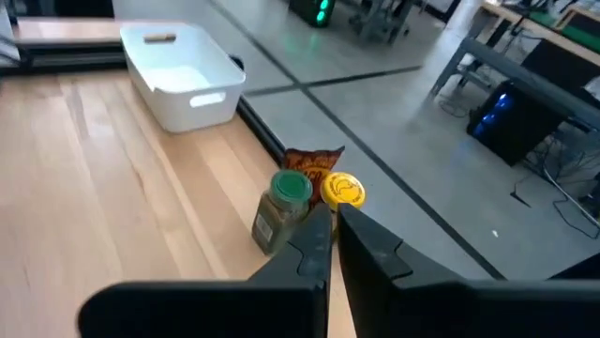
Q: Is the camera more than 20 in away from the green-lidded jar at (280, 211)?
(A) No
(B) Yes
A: A
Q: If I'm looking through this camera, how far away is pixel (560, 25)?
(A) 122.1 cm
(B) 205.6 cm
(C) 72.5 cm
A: B
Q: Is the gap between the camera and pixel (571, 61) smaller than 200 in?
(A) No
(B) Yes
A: B
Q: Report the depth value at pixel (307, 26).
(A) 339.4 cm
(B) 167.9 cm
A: A
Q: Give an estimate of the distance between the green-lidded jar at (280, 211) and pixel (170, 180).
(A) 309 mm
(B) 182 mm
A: B
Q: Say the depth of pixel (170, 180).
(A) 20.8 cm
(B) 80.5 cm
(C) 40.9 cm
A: C
